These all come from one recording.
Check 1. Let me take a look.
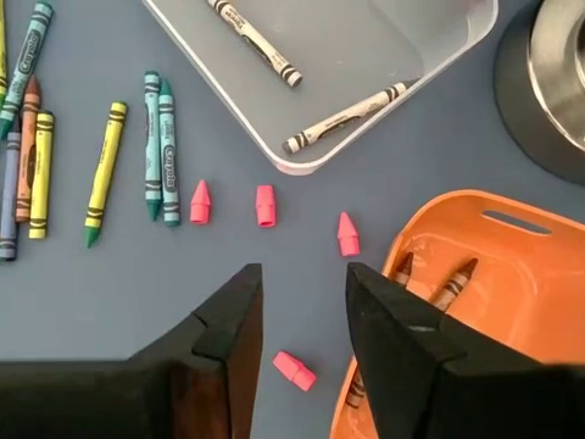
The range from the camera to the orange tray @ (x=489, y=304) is 23.1 cm.
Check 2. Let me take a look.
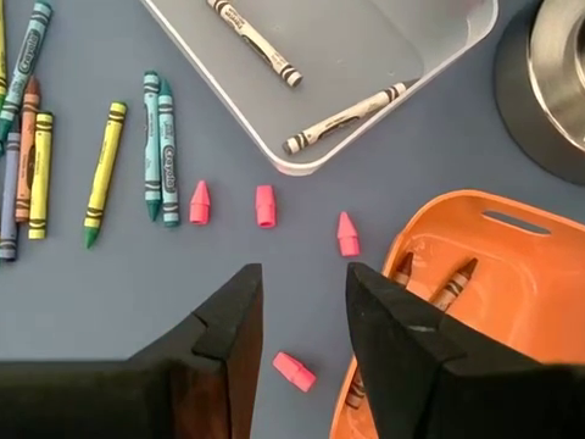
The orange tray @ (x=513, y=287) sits 23.2 cm from the camera.
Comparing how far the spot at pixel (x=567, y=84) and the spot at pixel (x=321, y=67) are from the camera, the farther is the spot at pixel (x=321, y=67).
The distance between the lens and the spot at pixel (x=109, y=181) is 23.4 cm.
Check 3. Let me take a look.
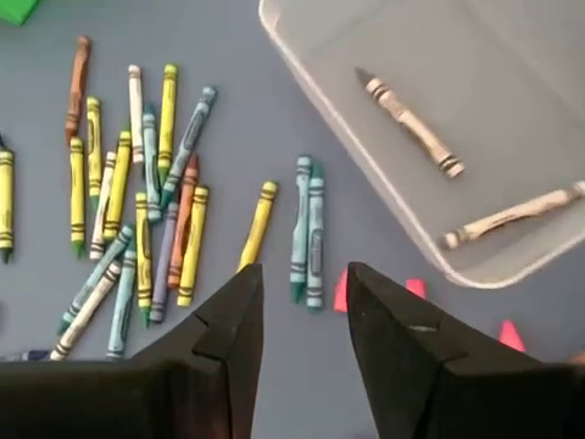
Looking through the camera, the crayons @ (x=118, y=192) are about 27.3 cm away.
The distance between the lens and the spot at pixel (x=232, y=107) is 27.3 cm.
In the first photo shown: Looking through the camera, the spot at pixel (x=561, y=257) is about 20.6 cm away.
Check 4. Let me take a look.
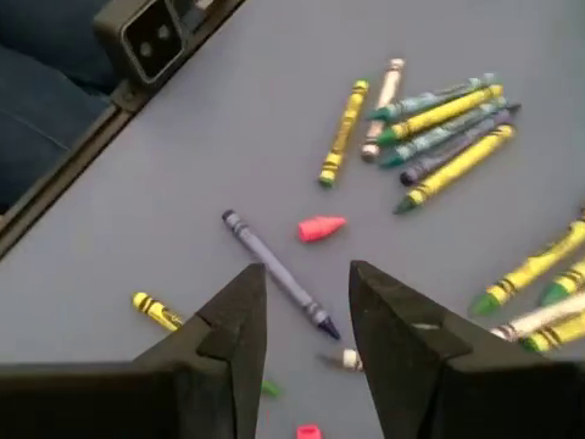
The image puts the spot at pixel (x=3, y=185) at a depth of 46.9 cm.
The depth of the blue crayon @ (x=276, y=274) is 21.7 cm.
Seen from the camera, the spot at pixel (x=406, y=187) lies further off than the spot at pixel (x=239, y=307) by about 15.9 cm.
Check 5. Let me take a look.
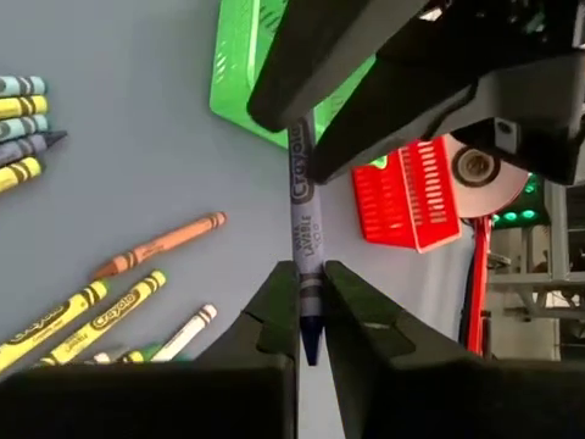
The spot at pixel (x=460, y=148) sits 51.6 cm from the camera.
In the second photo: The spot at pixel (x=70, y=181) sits 23.8 cm from the camera.
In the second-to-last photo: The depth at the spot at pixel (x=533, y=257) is 21.1 cm.
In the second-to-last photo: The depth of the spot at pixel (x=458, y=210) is 22.9 cm.
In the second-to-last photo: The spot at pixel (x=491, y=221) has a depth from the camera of 22.5 cm.
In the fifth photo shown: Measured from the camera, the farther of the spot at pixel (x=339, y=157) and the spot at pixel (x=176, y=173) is the spot at pixel (x=176, y=173).
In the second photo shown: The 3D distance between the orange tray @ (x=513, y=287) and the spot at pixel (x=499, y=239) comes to 3.3 cm.
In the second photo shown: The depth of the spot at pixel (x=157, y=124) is 23.6 cm.
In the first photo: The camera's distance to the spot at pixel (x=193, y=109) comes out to 24.3 cm.
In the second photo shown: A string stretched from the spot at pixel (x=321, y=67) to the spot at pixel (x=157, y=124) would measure 10.6 cm.
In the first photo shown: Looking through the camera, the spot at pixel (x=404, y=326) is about 7.2 cm away.
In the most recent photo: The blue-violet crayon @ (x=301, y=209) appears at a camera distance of 11.3 cm.
